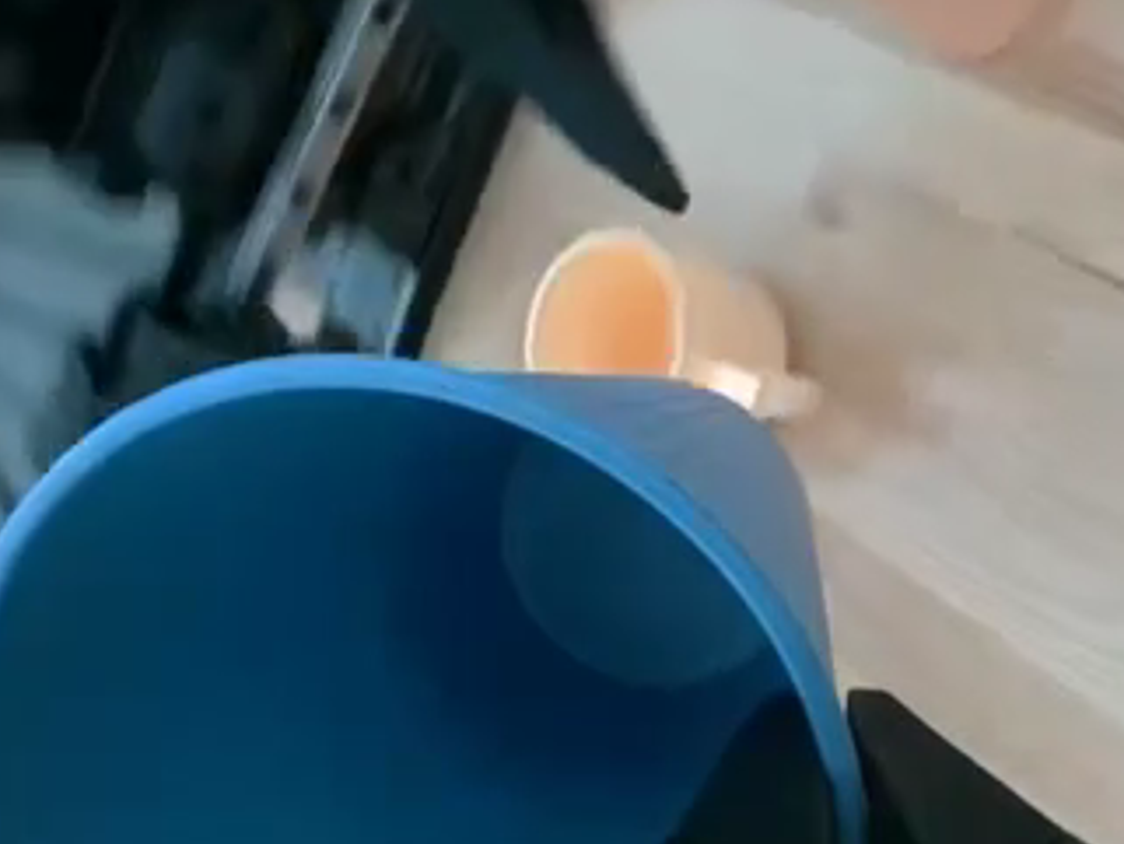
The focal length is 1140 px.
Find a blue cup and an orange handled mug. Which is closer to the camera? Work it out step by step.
Blue cup: at (390, 625), depth ≈ 15.6 cm
Orange handled mug: at (639, 313), depth ≈ 50.3 cm
Comparison: 15.6 < 50.3
Answer: blue cup
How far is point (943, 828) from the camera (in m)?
0.076
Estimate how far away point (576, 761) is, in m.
0.166
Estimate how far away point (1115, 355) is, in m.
0.427
